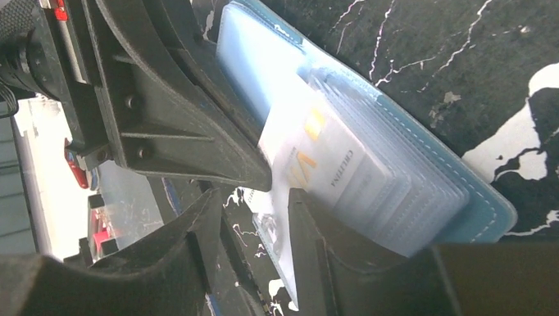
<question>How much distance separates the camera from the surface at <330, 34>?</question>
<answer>14.7 centimetres</answer>
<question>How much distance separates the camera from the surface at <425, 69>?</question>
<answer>11.7 centimetres</answer>
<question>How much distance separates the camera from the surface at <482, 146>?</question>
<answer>10.9 centimetres</answer>
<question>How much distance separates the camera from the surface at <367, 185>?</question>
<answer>11.9 centimetres</answer>
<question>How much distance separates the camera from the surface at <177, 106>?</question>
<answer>16.9 centimetres</answer>
